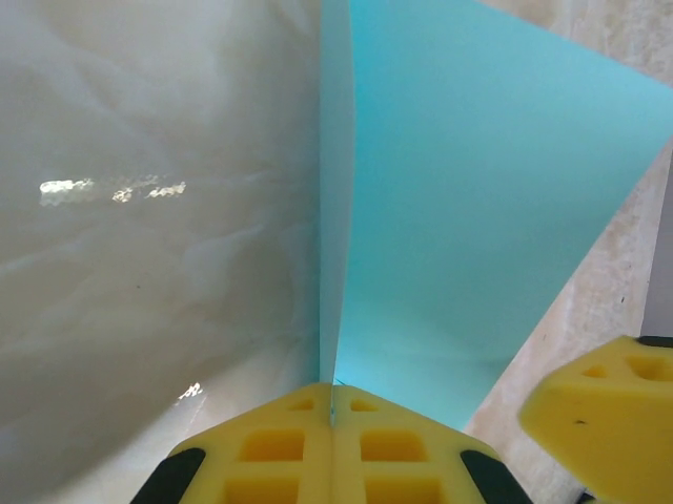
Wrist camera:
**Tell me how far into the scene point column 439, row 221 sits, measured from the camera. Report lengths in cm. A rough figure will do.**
15cm.

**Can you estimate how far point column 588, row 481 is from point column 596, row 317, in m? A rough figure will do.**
0.28m.

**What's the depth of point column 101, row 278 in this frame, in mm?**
80mm.

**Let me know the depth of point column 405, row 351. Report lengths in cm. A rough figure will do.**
15cm.

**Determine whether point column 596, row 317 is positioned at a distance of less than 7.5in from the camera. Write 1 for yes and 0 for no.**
0

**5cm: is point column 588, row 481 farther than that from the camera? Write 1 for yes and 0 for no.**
1

